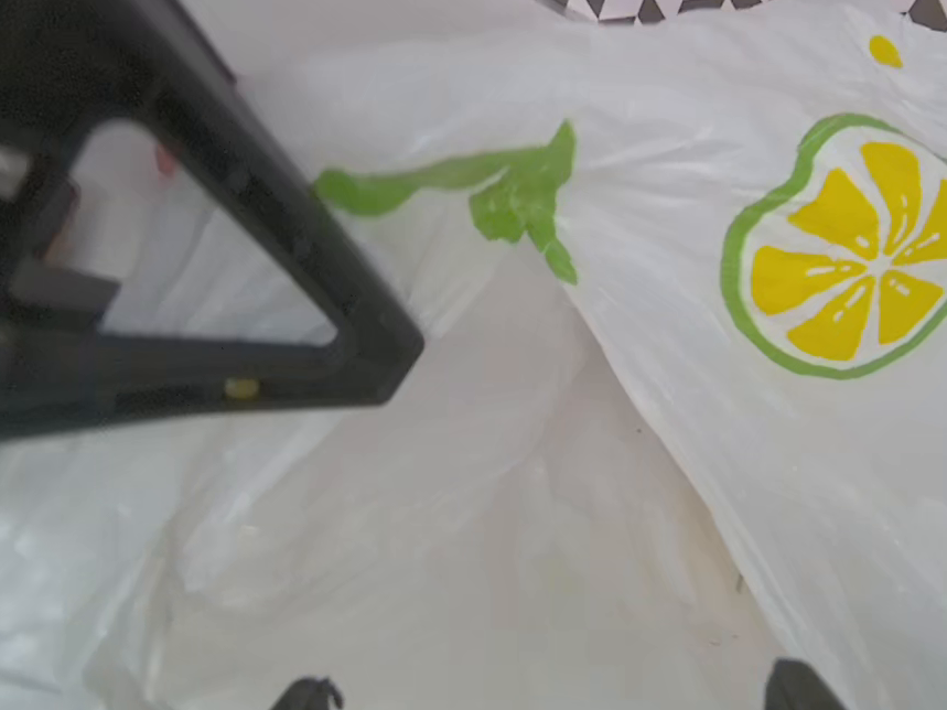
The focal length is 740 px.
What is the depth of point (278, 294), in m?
0.124
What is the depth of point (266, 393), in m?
0.121
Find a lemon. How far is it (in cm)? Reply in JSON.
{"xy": [857, 251], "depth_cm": 18.6}
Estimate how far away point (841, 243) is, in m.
0.185
